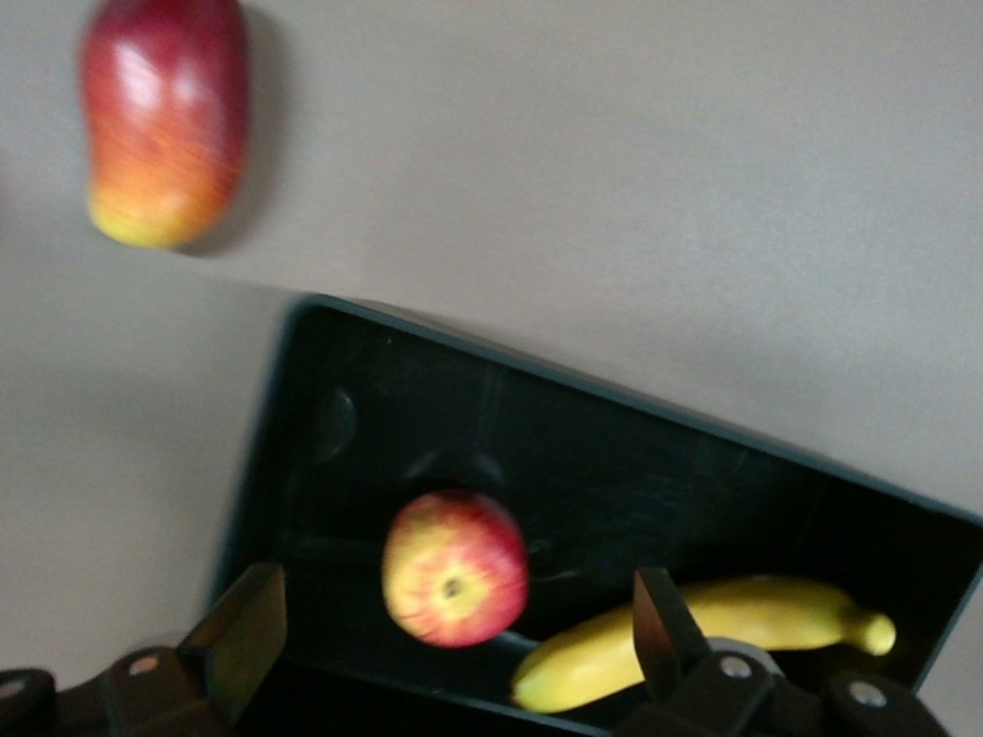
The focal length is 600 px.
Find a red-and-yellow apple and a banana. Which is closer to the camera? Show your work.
Red-and-yellow apple: at (455, 568), depth ≈ 27.9 cm
Banana: at (585, 664), depth ≈ 32.0 cm
Compare the depths: 27.9 < 32.0
Closer to the camera: red-and-yellow apple
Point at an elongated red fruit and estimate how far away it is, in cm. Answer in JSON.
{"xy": [165, 62], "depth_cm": 23.5}
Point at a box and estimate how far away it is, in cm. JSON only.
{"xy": [387, 407], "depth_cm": 32.7}
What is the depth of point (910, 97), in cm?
31.5
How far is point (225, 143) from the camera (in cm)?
25.6
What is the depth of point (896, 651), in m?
0.292
